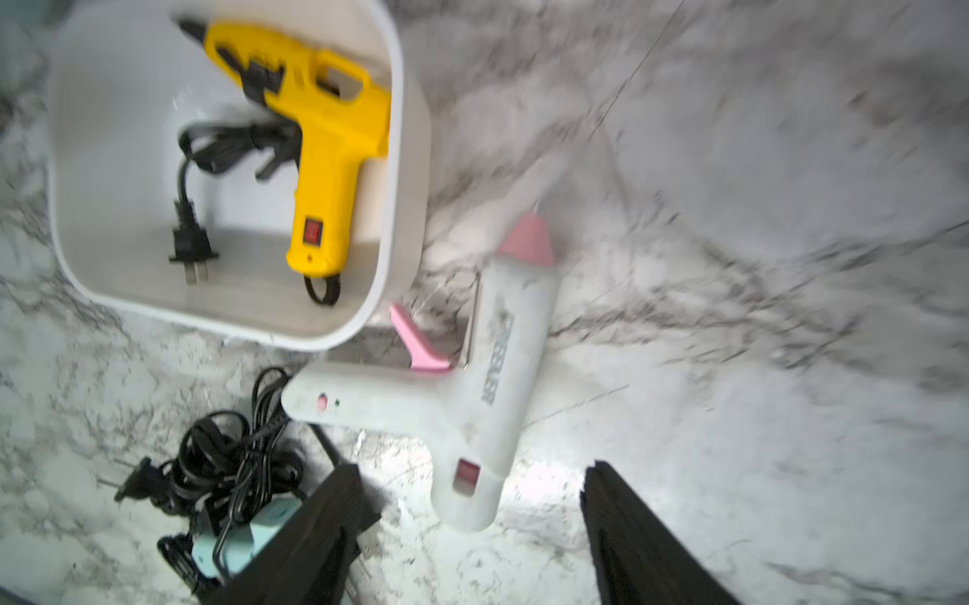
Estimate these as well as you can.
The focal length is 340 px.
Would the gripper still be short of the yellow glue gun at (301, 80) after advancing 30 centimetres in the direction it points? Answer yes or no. no
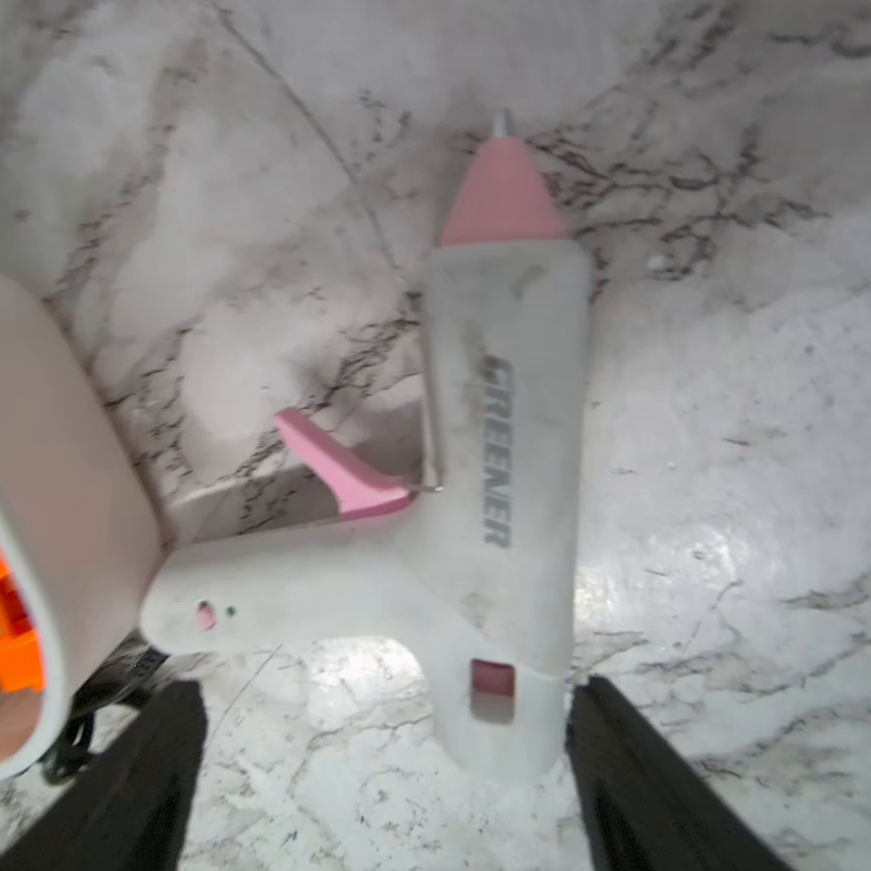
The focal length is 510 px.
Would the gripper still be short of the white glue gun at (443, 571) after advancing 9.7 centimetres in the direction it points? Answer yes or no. no
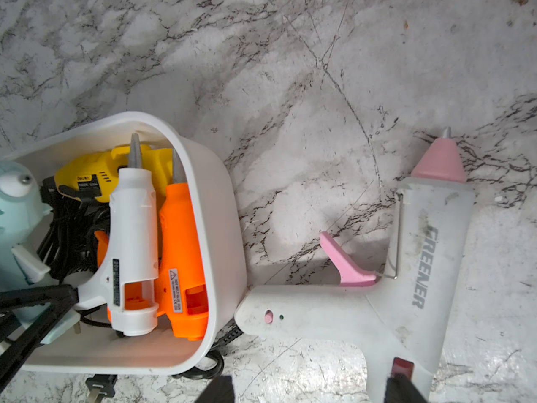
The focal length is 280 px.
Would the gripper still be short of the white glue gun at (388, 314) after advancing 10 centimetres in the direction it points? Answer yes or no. no
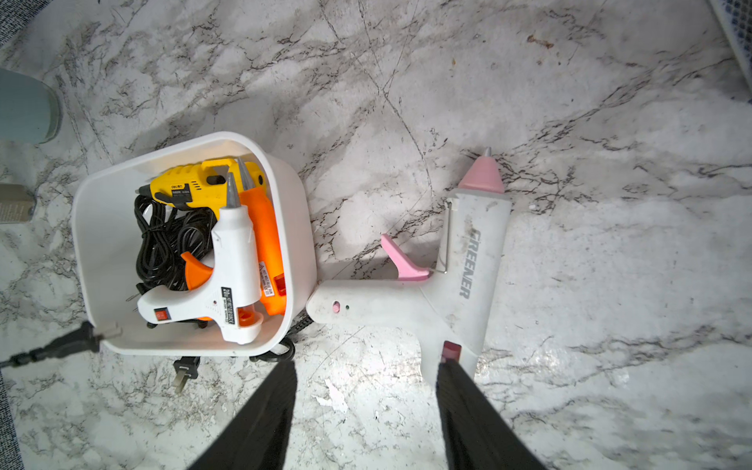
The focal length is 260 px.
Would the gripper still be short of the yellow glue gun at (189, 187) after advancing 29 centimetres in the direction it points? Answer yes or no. no
